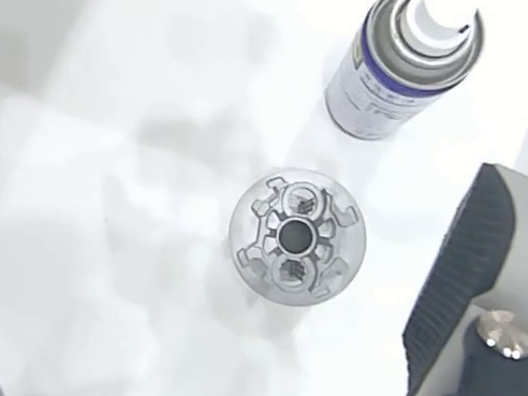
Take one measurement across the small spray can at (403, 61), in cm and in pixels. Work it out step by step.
True span ≈ 4.2 cm
Edges: (368, 13), (432, 100)
Apparent span = sqrt((432 - 368)^2 + (100 - 13)^2) = 108 px
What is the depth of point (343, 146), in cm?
28.8
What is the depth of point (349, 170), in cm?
28.6
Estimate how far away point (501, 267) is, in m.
0.09
